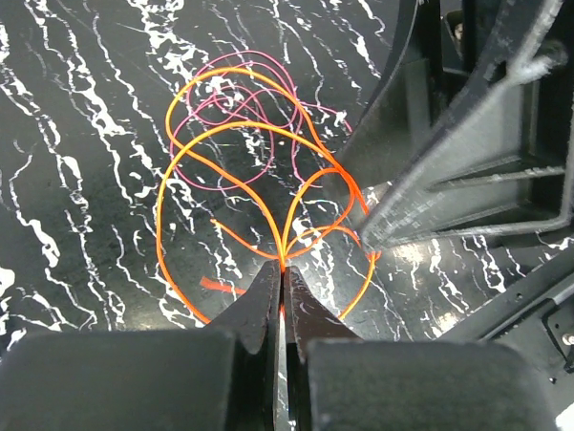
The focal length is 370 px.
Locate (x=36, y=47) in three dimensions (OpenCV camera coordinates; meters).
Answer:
(-0.271, -0.182, 0.406)

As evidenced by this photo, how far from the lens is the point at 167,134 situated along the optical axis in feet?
1.363

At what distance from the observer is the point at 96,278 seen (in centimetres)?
38.0

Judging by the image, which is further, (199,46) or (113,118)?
(199,46)

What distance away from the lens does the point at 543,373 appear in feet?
1.469

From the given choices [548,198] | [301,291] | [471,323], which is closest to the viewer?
[301,291]

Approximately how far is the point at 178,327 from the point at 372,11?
1.497 feet

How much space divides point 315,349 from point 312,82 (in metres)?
0.459

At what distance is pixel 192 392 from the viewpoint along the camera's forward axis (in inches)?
1.26

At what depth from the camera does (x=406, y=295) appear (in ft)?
1.433

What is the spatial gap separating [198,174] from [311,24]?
24.0cm

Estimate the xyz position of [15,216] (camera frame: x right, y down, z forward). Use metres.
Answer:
(-0.275, 0.001, 0.375)

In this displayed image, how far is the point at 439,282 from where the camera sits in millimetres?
447

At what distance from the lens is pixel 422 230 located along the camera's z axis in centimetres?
15.6

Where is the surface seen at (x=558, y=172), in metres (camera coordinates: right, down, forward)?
(0.100, -0.016, 0.136)

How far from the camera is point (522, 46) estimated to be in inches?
4.56

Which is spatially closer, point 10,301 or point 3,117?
point 10,301

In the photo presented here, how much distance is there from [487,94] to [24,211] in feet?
1.381

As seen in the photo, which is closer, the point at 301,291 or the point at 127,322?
the point at 301,291

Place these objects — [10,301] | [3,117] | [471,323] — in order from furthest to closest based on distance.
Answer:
[471,323] → [3,117] → [10,301]

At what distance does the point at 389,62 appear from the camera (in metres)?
0.197

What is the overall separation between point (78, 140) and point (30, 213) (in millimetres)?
90

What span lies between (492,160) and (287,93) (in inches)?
13.07
